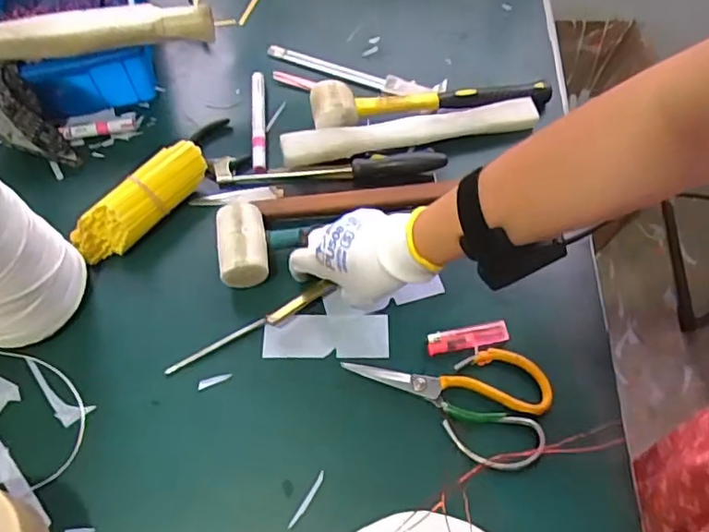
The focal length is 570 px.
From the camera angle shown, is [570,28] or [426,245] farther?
[570,28]

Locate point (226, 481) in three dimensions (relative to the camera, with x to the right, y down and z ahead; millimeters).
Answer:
(-110, 186, 491)

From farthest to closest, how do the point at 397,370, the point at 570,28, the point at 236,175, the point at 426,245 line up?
the point at 570,28 → the point at 236,175 → the point at 397,370 → the point at 426,245

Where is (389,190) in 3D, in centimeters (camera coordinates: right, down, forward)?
(3.7, -8.1, 61.4)

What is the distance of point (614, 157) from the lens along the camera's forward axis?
326 mm

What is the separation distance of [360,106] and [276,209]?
15.7cm

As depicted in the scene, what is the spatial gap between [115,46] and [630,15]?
47.19 inches

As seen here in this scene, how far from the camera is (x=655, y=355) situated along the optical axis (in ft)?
4.473

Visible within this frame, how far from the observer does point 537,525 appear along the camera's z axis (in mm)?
474

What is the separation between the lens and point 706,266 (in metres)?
1.479

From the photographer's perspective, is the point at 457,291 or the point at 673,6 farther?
the point at 673,6

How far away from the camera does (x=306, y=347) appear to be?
54.7 centimetres

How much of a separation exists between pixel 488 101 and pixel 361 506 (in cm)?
46.6

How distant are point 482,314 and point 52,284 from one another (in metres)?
0.404

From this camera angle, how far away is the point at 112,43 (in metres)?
0.611

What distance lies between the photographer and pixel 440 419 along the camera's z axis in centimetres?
50.3

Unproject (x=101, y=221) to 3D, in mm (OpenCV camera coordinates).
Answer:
(-254, -45, 570)

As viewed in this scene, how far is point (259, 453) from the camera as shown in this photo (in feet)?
1.643

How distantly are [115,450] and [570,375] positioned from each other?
0.421m

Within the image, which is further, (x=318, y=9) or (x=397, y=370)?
(x=318, y=9)

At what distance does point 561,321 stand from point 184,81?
1.732 feet

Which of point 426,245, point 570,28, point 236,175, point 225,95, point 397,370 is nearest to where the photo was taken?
point 426,245

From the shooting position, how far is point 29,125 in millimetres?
627
